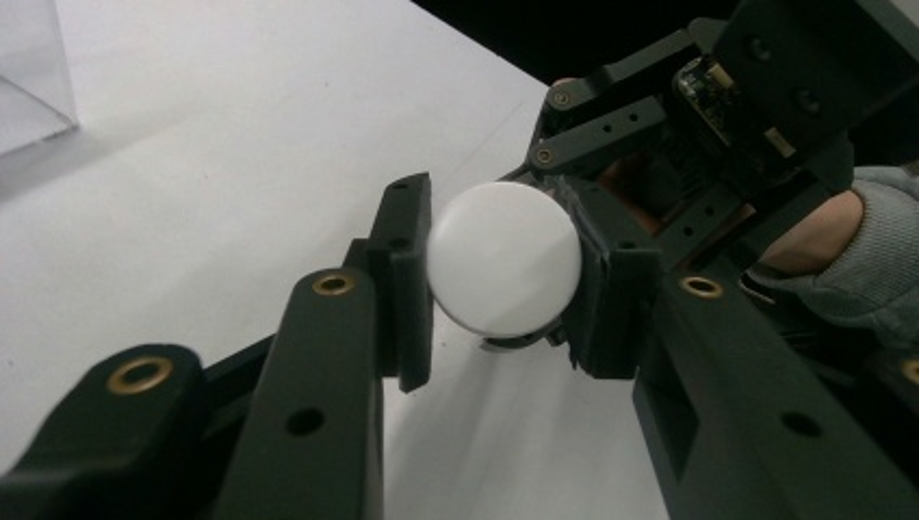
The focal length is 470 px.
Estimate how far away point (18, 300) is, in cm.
15.9
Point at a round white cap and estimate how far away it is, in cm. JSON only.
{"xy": [501, 241], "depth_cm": 9.4}
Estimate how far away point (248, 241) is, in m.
0.210
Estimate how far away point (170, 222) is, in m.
0.201
